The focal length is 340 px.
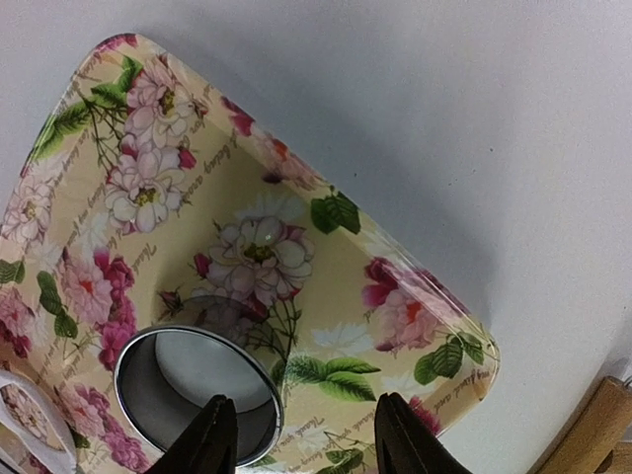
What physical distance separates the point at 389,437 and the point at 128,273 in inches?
4.57

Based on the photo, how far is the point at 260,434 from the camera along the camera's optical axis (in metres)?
0.11

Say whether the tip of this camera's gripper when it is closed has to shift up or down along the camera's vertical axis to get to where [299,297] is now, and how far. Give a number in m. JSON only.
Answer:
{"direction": "up", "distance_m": 0.028}

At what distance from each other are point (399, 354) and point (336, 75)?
0.11 m

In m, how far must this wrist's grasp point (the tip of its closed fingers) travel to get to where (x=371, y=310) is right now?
0.05

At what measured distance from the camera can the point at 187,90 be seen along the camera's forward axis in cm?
11.0

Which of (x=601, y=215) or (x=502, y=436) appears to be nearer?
(x=601, y=215)

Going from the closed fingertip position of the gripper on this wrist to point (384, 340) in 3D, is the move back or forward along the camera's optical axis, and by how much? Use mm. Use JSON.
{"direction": "forward", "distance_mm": 36}

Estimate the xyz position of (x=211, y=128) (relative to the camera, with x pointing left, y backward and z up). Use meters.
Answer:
(0.036, -0.119, 0.040)

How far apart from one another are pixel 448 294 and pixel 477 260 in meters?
0.03

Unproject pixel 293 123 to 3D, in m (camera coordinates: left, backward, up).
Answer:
(0.005, -0.120, 0.042)

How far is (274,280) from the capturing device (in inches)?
5.00

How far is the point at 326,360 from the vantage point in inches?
5.18

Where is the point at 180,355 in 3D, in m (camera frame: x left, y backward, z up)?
(0.055, -0.133, -0.050)

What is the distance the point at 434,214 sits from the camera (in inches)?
4.85

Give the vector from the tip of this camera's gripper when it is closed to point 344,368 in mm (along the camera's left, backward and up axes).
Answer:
(-12, -38, -3)

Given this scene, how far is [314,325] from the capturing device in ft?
0.42

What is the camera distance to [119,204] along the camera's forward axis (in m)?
0.12

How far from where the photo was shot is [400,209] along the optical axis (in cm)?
12.4

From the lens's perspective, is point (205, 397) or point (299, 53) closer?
point (299, 53)

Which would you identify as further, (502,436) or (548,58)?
(502,436)

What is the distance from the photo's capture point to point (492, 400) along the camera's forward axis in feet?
0.45

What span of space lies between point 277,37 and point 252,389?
0.14 metres

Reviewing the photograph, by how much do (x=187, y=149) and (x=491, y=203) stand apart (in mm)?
120

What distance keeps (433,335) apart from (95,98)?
17.2 centimetres
